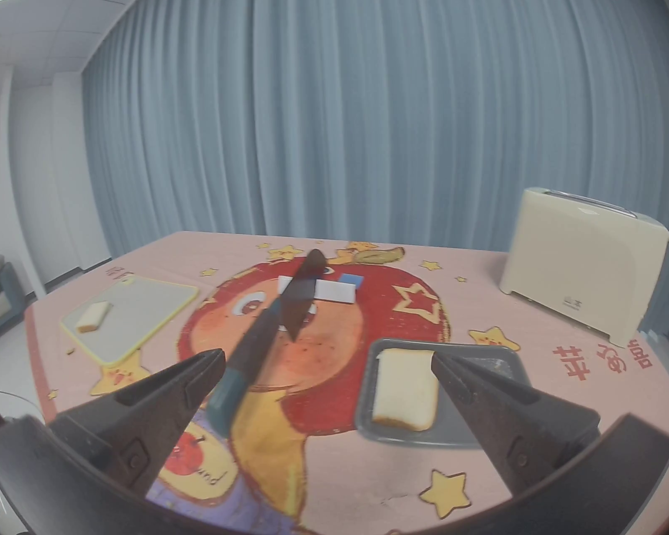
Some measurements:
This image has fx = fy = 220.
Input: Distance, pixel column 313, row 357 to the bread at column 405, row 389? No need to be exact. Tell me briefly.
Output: Roughly 100 mm in a straight line.
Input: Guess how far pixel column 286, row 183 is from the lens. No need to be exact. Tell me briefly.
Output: Approximately 1035 mm.
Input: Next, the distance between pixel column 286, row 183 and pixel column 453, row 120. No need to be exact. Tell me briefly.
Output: Close to 817 mm.
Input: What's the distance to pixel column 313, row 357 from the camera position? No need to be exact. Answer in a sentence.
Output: The camera is 224 mm from pixel column 313, row 357.
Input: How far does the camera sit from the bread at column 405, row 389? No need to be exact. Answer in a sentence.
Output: Its depth is about 164 mm.
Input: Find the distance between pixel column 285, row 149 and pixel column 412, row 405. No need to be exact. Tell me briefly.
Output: Estimated: 1096 mm.
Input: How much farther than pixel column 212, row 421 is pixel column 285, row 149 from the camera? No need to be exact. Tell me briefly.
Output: Something like 835 mm.
